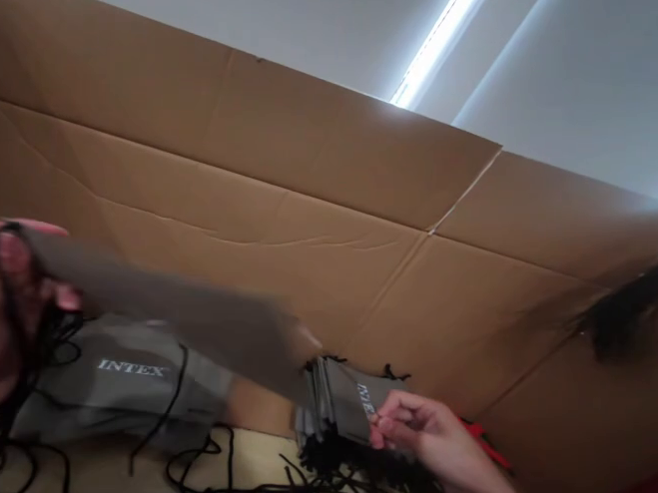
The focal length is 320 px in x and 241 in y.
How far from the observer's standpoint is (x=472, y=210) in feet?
1.875

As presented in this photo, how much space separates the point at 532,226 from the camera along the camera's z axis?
0.590 metres

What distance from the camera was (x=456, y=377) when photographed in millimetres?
683

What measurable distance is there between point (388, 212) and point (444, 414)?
0.370m

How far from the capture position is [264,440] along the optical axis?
0.427 metres

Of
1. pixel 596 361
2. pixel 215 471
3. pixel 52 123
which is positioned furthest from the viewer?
pixel 596 361

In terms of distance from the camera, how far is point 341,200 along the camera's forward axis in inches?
20.50

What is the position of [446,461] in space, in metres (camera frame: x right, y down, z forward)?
(0.107, 0.262, 0.285)

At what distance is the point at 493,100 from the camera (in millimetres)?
599

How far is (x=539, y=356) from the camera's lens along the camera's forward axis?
687mm

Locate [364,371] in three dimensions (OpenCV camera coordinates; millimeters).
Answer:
(73, 341, 637)

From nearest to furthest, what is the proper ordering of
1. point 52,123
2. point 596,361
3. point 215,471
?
point 215,471 < point 52,123 < point 596,361

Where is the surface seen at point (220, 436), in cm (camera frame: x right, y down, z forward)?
(-15.3, 36.5, 39.8)

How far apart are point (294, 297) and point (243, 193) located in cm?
26.1

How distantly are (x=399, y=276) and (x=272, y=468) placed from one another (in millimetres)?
443

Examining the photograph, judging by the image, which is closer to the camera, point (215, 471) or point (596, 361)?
point (215, 471)

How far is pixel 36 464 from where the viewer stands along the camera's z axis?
0.257 m

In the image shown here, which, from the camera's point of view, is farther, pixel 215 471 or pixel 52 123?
pixel 52 123

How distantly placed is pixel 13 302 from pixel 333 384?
516 millimetres

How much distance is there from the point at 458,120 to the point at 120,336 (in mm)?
722

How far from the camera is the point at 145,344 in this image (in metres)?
0.430

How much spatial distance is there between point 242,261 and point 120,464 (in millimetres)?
396

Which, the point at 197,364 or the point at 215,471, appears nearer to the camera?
the point at 215,471
